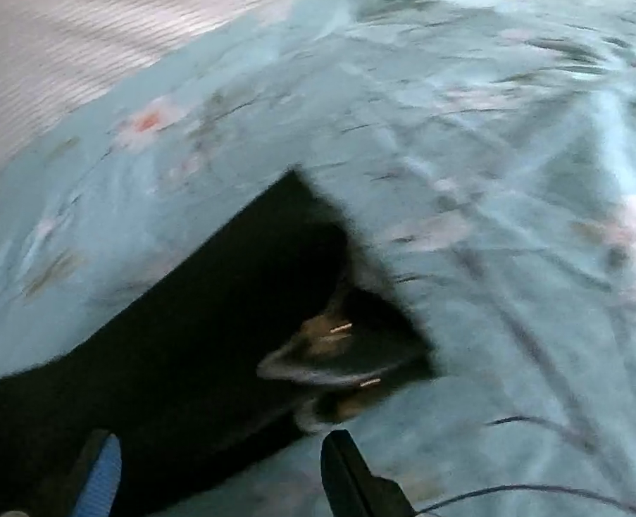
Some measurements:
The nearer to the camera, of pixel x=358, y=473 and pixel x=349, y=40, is pixel x=358, y=473.
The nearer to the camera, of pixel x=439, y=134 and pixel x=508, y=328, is pixel x=508, y=328.
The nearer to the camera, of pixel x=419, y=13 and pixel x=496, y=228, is pixel x=496, y=228.
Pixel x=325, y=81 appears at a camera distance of 0.36 m.
